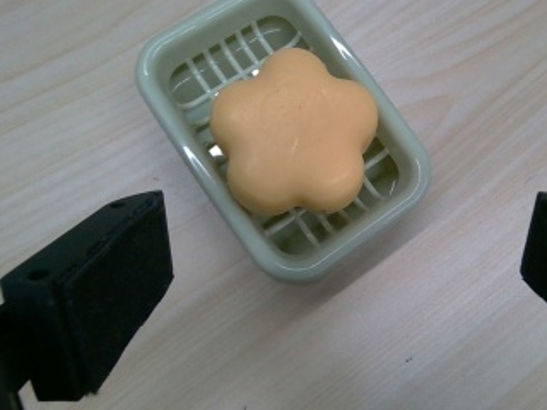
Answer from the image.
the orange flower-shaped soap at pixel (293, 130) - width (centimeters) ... 6.1
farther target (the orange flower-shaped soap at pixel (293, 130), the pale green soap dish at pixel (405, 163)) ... pale green soap dish
